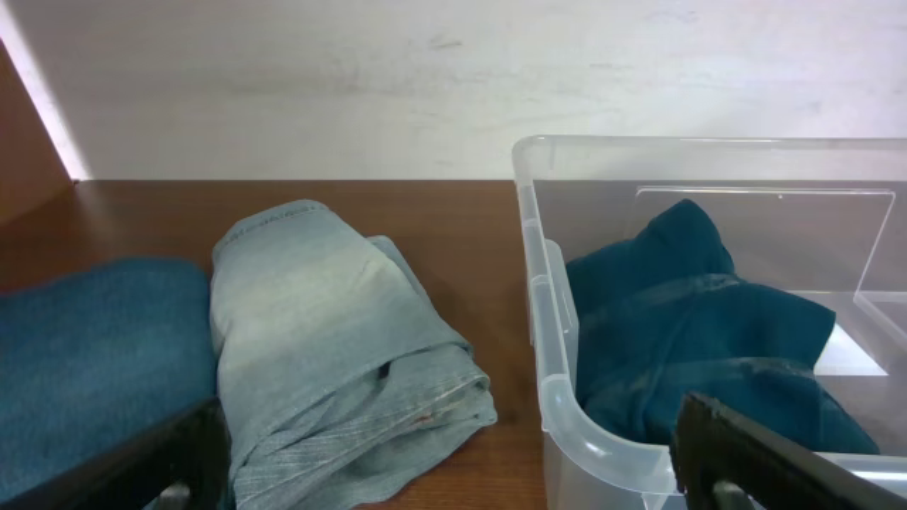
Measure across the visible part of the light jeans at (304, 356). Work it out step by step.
True size: about 15.0 cm
Edges: (219, 369), (459, 335)
Size in the image = sqrt((459 - 219)^2 + (369 - 335)^2) = 242 px
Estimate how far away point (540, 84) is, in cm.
55.7
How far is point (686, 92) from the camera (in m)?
0.556
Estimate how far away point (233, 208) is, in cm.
55.8
